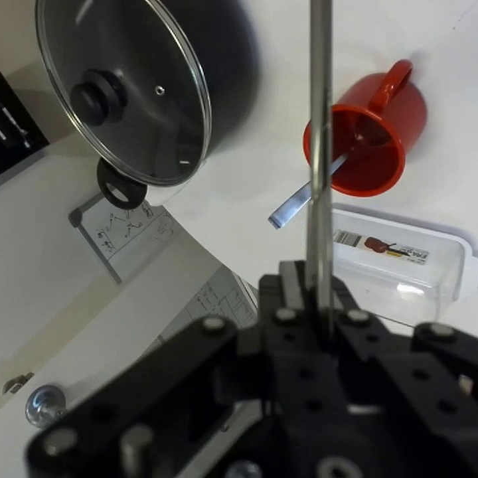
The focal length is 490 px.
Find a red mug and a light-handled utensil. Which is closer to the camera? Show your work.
Red mug: at (380, 108), depth: about 39.2 cm
Light-handled utensil: at (286, 211), depth: about 45.8 cm
Compare the depths: 39.2 < 45.8
Closer to the camera: red mug
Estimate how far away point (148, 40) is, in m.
0.430
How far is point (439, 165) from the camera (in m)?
0.465
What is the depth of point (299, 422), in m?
0.085
